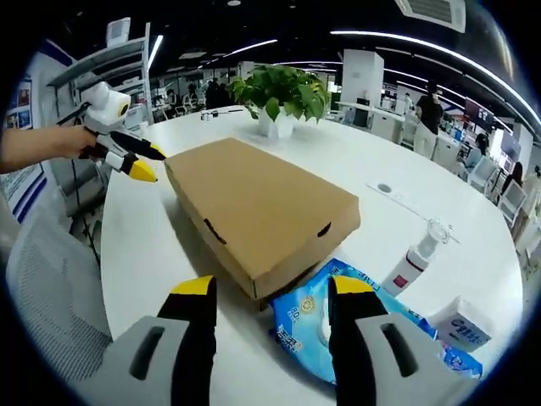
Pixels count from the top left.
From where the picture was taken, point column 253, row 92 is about 524 mm away.
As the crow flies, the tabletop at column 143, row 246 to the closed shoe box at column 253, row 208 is 216 mm.
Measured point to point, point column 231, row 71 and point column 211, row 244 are 7054 mm apart.
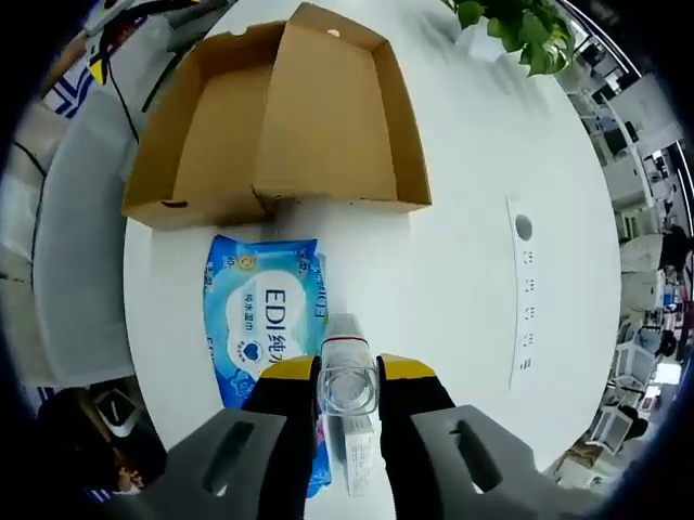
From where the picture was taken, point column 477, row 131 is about 279 mm away.
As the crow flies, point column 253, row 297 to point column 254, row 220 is 85 mm.
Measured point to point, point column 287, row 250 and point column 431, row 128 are 254 mm apart.
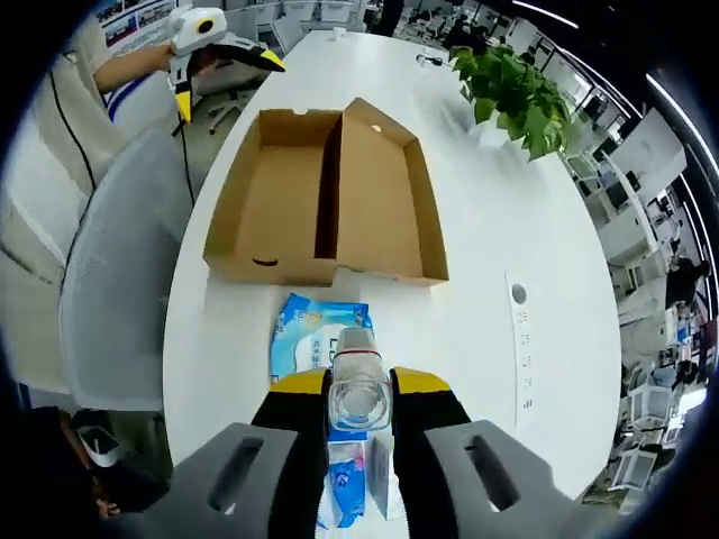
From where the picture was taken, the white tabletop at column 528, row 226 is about 446 mm away.
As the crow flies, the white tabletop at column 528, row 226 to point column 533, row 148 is 191 mm.
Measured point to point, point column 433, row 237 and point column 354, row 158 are 165 mm apart.
